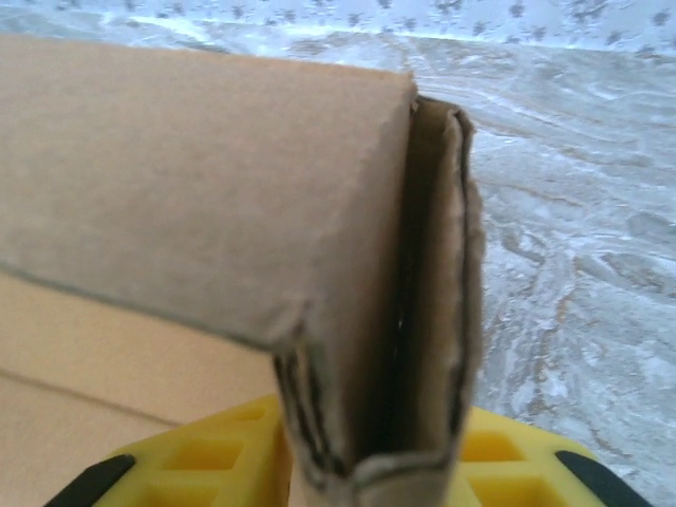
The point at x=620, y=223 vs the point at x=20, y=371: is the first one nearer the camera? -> No
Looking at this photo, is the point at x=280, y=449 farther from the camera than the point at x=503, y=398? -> No
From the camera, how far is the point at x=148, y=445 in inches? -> Approximately 2.7 inches
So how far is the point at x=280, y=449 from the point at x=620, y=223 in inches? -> Approximately 10.0 inches
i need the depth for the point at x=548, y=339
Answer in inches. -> Approximately 8.2 inches
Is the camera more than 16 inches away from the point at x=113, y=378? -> No
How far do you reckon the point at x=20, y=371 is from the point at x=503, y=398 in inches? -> Approximately 8.7 inches
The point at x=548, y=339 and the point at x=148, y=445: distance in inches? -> Approximately 7.8 inches
